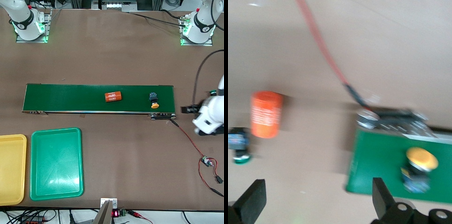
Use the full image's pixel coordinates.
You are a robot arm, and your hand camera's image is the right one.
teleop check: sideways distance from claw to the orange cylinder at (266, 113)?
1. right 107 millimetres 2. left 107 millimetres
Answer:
2
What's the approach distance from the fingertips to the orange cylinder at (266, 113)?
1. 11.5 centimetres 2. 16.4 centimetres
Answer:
2
